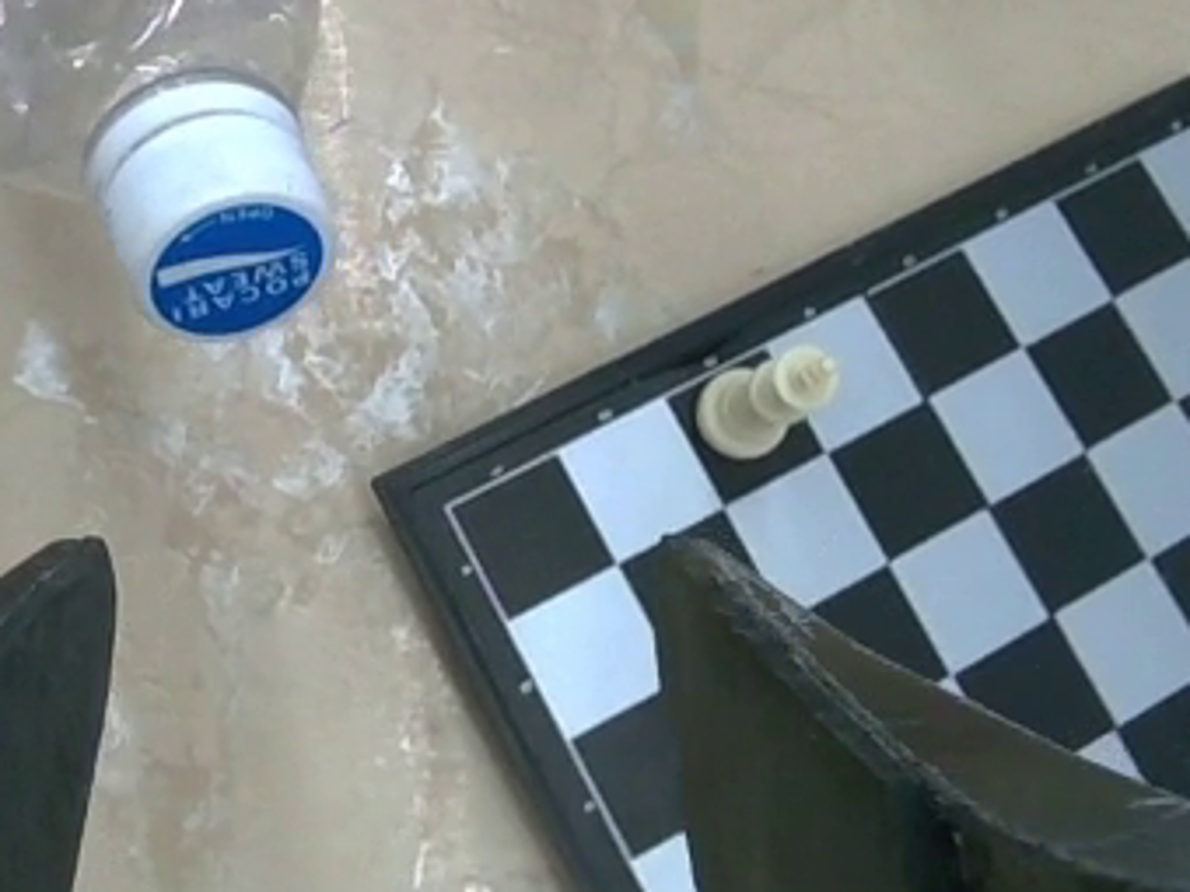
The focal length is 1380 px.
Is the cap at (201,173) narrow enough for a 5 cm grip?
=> Yes
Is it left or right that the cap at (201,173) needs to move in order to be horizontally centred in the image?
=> right
